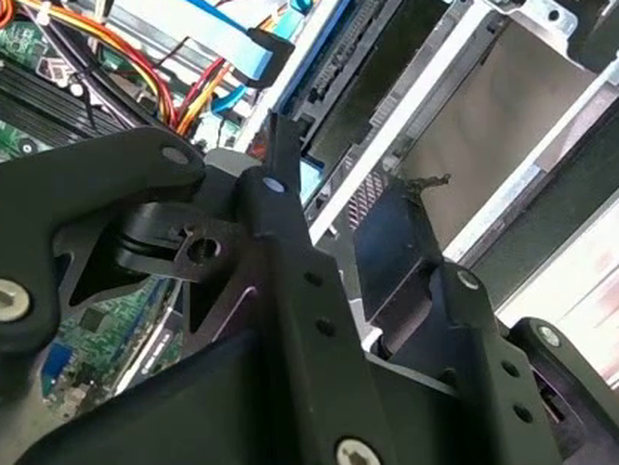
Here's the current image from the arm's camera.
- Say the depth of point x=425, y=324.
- That's 0.119 m.
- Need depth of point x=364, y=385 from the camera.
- 0.076 m or so.
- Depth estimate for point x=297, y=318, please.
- Approximately 0.081 m.
